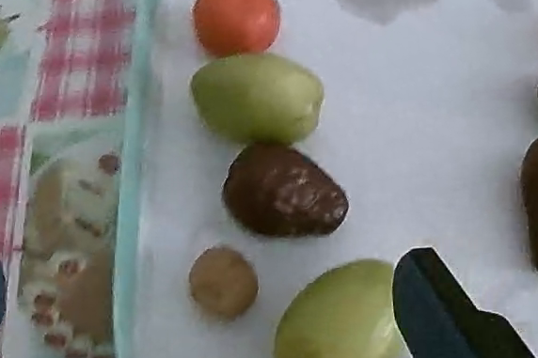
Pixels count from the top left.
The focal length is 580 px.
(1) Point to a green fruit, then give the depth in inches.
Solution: [257, 98], 8.4 inches
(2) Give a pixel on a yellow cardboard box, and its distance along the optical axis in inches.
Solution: I can't tell, because I don't see any yellow cardboard box.
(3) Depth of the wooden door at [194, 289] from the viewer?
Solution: This photo doesn't show any wooden door.
